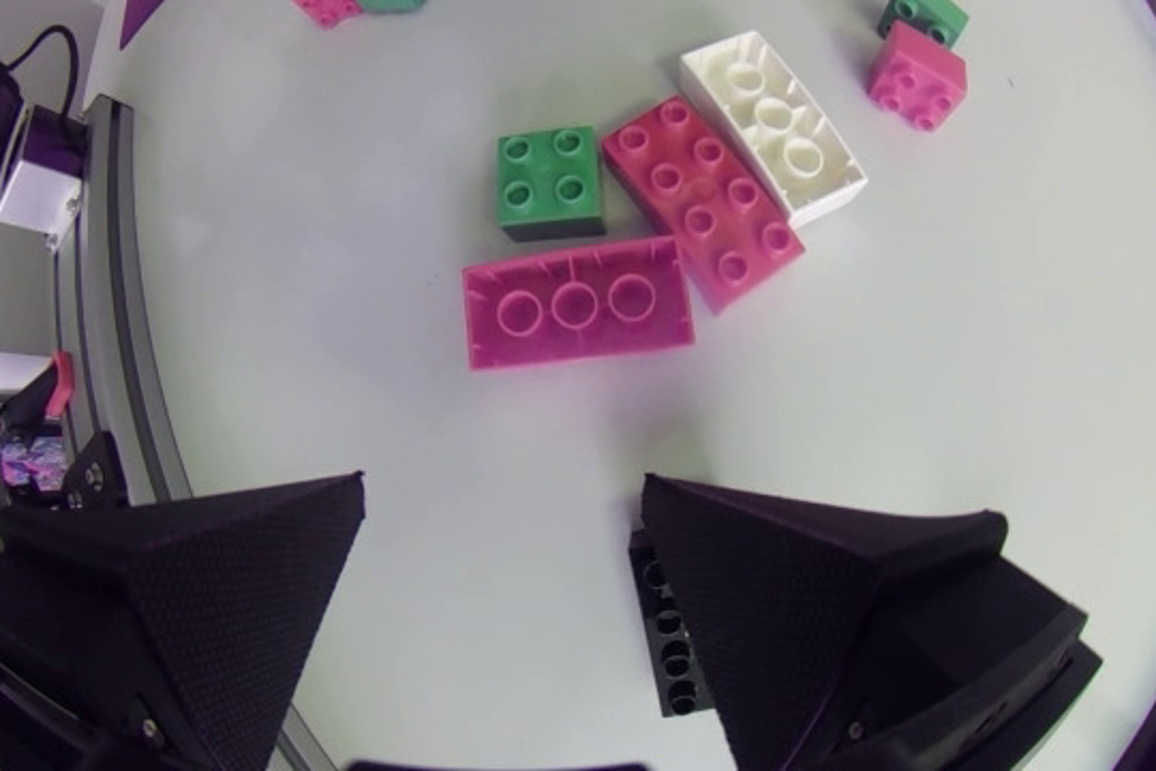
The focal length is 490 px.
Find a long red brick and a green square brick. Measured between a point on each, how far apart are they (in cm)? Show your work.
Long red brick: at (574, 305), depth ≈ 13.6 cm
Green square brick: at (551, 176), depth ≈ 14.0 cm
Gap across the image ≈ 4.0 cm
Depth gap = 14.0 - 13.6 = 0.4 cm
Total distance = √(gap across the image² + depth gap²) = √(4.0² + 0.4²) = 4.0 cm
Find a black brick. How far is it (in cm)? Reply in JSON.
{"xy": [668, 630], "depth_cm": 12.1}
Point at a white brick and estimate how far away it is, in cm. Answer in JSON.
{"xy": [773, 125], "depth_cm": 12.0}
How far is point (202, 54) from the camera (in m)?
0.239
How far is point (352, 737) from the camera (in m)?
0.171
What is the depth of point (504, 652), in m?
0.154
